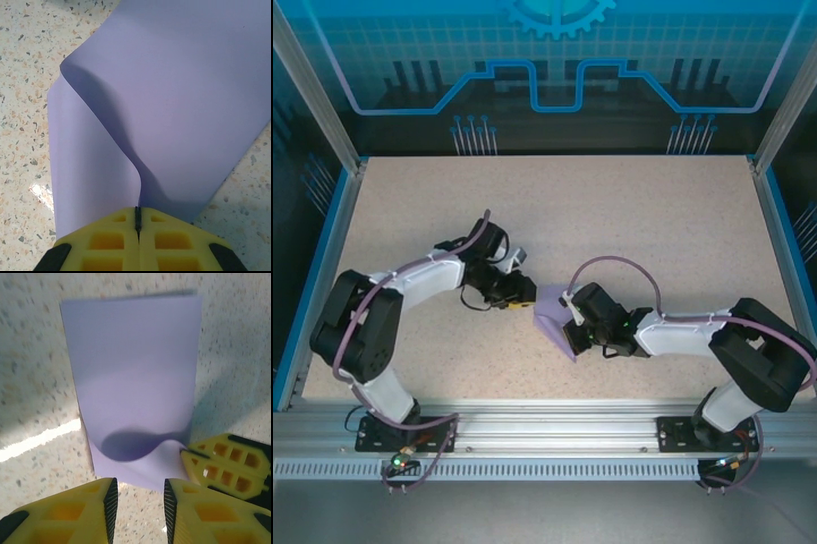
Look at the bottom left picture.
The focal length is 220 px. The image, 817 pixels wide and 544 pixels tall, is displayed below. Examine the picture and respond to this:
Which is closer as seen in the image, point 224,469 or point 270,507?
point 270,507

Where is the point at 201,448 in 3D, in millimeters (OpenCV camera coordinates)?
(55, 33, 182)

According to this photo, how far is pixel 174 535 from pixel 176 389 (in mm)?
115

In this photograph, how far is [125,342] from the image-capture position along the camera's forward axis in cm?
13.1

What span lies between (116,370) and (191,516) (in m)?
0.094

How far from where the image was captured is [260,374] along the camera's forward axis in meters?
0.260

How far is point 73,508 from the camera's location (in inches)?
2.78

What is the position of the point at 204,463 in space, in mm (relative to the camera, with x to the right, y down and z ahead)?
(54, 44, 172)

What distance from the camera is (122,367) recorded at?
0.136 metres

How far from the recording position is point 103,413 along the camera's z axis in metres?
0.138

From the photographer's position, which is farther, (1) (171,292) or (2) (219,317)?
(2) (219,317)

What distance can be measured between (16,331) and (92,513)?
82mm

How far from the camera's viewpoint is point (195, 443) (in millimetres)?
182

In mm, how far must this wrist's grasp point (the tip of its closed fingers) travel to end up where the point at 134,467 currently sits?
74

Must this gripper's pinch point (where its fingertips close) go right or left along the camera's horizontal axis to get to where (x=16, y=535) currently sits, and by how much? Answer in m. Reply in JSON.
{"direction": "left", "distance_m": 0.031}

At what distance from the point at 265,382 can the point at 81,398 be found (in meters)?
0.247

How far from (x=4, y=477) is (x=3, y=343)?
67 mm

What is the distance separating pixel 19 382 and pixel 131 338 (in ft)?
0.221

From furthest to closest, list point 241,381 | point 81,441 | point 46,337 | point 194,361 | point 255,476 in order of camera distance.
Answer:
point 241,381 > point 194,361 > point 255,476 > point 81,441 > point 46,337

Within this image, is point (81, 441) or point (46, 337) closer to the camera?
point (46, 337)

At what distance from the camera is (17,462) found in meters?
0.114

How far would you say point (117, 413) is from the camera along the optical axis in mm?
145

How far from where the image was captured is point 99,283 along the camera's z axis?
11.1 centimetres

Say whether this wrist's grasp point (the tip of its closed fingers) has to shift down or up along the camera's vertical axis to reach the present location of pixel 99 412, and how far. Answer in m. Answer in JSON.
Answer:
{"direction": "up", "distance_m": 0.032}

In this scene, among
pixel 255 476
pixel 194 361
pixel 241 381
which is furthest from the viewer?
pixel 241 381

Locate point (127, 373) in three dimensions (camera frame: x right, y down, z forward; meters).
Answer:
(-0.005, -0.022, 0.140)

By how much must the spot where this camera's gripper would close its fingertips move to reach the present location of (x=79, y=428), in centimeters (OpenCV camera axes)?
(-3.6, -2.2, 3.8)
